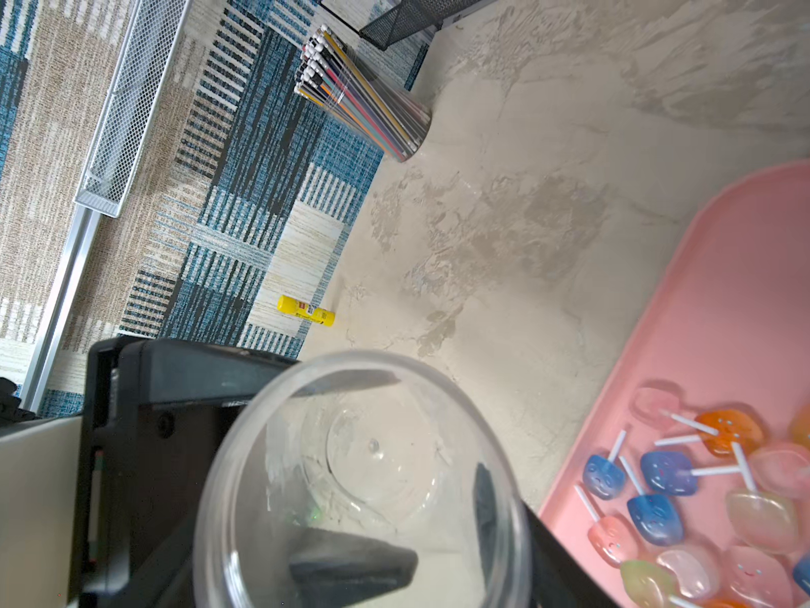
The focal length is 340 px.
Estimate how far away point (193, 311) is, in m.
0.660
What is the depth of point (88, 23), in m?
0.470
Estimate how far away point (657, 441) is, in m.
0.193
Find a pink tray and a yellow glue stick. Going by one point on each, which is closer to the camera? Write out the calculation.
Pink tray: pixel (741, 332), depth ≈ 17.9 cm
Yellow glue stick: pixel (289, 305), depth ≈ 56.4 cm
Depths: 17.9 < 56.4
Closer: pink tray
